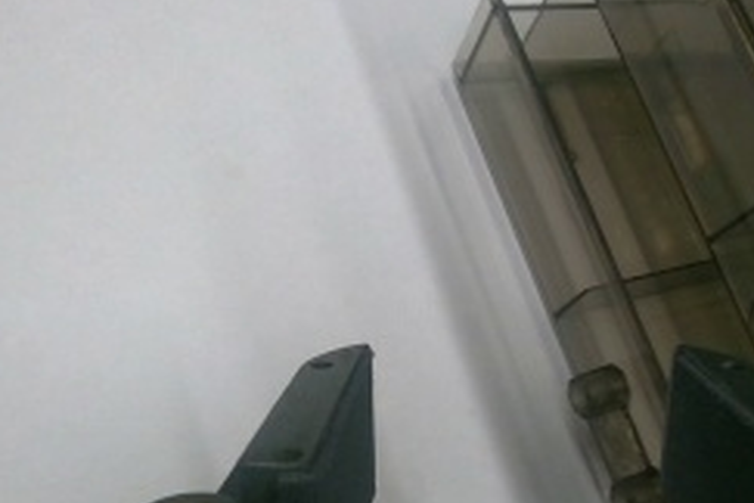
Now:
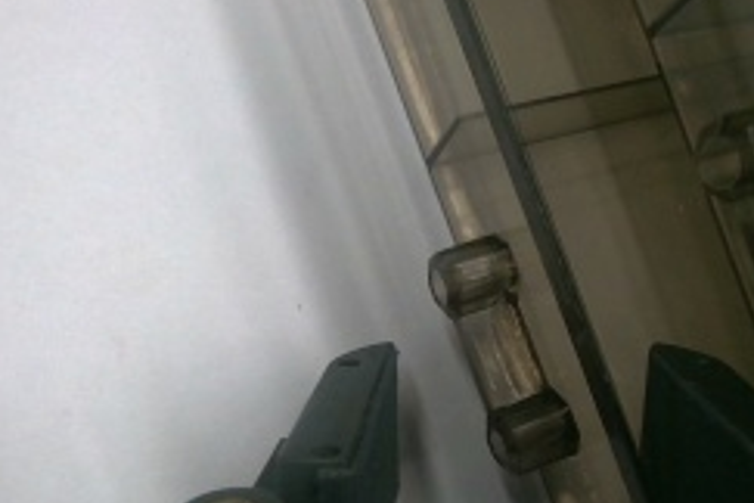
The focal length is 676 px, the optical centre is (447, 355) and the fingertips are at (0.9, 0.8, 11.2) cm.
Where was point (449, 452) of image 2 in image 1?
out of view
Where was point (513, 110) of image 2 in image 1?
[626, 282]
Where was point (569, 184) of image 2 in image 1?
[662, 330]
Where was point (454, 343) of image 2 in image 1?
[585, 439]
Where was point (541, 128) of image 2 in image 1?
[641, 292]
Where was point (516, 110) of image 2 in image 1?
[628, 282]
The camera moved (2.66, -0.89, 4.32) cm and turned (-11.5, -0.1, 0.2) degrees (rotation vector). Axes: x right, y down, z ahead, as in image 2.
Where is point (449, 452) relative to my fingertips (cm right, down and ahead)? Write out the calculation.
Match in image 1: out of view, so can't triangulate
Depth by eye ~ 11.6 cm
Right of the camera = (x - centre x) * depth / focal length = (449 - 447) * 11.6 / 676 = 0.0 cm
Down from the camera = (y - centre y) * depth / focal length = (452 - 355) * 11.6 / 676 = 1.7 cm
From the fingertips = (right, down, depth) - fingertips = (0.0, 1.7, 11.6) - (0.9, 0.8, 11.2) = (-0.9, 0.9, 0.4) cm
Between the fingers? yes
